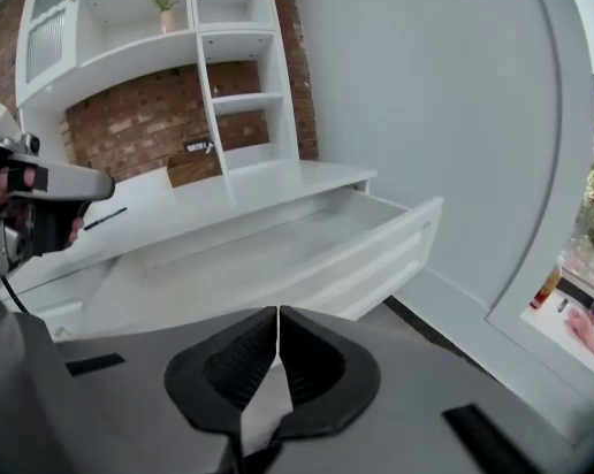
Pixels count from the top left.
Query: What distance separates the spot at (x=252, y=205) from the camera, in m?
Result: 0.283 m
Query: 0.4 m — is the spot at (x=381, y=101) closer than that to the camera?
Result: no
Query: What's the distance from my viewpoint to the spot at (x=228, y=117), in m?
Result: 0.689 m
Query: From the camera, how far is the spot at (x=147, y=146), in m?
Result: 0.568 m
